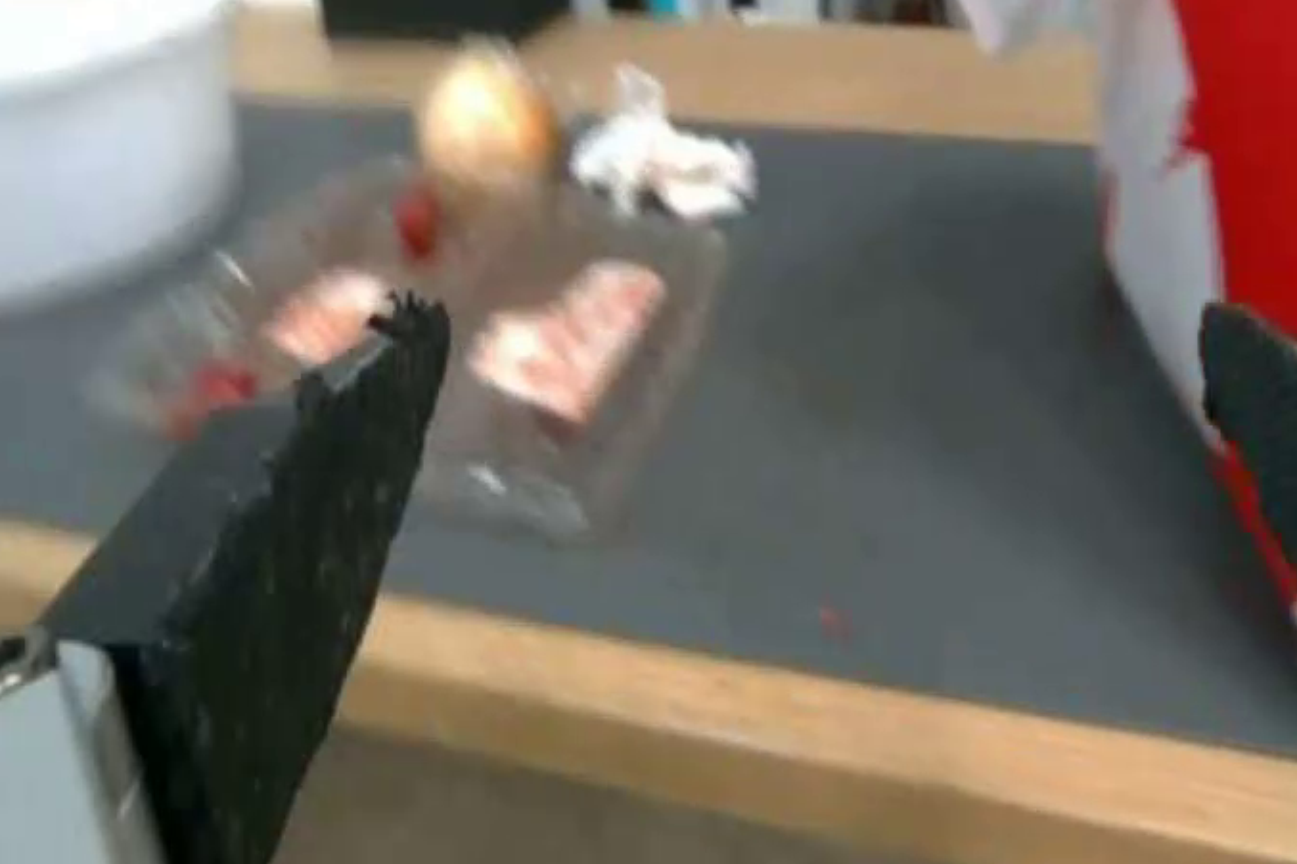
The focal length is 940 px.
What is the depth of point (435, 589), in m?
0.316
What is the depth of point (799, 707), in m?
0.276
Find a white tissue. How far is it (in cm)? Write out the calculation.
Pixel: (629, 158)
Opposite edges: (602, 120), (736, 212)
Size in the image = √((736 − 602)² + (212 − 120)²) = 163 px
Real size ≈ 9.3 cm
Depth = focal length × real size ÷ size in the image = 940 × 9.3 ÷ 163 = 53.6 cm
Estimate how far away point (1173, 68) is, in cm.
27.0
